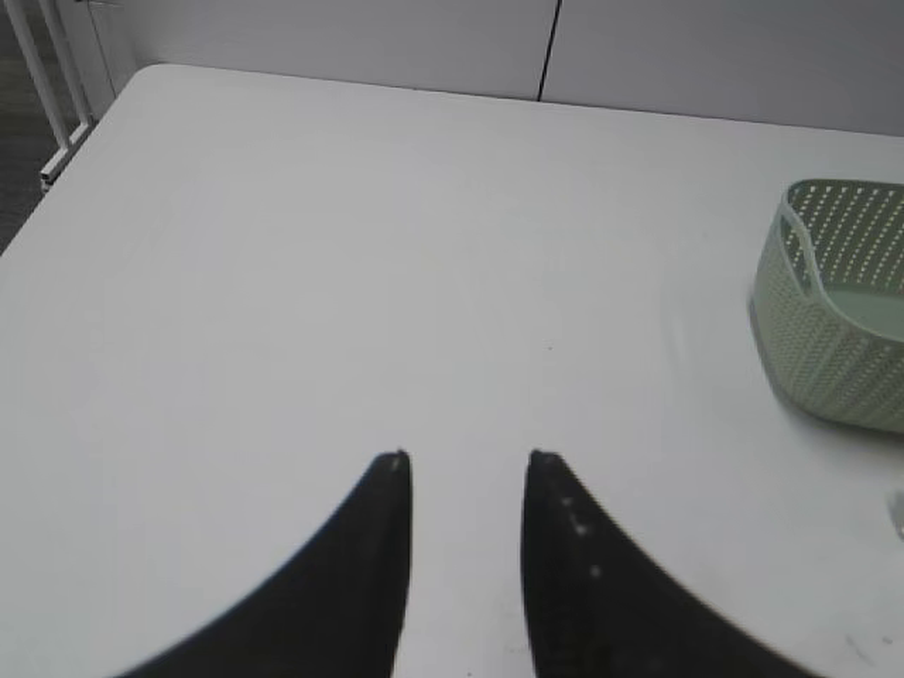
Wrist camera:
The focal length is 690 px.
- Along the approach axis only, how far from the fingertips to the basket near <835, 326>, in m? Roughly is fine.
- Looks like 0.21 m.
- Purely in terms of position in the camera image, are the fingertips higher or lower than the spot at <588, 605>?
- In the camera image, the fingertips appear higher than the spot at <588, 605>.
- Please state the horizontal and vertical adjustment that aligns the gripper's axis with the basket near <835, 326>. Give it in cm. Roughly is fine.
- The gripper should go 18 cm right and 5 cm down.
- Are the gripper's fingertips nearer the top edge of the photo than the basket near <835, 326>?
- No.
